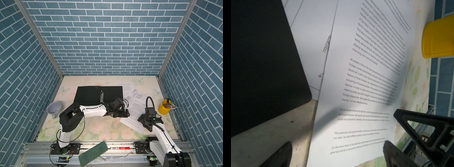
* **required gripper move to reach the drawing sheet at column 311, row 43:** Left by 25 mm, up by 85 mm, forward by 42 mm
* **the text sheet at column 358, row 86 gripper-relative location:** Right by 33 mm, up by 31 mm, forward by 63 mm
